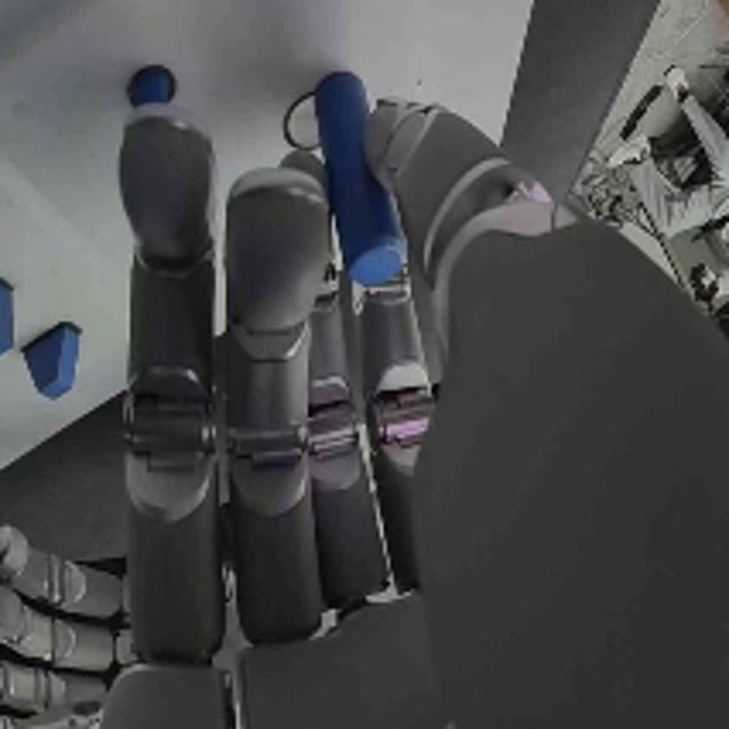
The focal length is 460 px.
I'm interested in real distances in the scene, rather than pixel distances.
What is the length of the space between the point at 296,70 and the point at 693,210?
239.0 cm

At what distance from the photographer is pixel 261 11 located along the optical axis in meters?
0.098

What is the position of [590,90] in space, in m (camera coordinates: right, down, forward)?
(0.110, -0.111, 0.194)

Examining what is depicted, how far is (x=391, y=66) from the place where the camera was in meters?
0.130

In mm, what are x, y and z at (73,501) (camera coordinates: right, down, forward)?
(-221, 83, 315)

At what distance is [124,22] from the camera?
85mm

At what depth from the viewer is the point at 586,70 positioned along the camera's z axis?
0.180 m

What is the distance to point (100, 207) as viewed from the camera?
0.126 metres

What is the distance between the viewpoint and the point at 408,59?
13.1 cm

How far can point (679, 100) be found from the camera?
175.6 cm

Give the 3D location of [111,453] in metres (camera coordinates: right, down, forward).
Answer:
(-0.163, 0.046, 0.277)

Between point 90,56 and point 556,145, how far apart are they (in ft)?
0.737

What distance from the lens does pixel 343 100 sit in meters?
0.116

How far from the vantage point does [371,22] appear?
4.45 inches
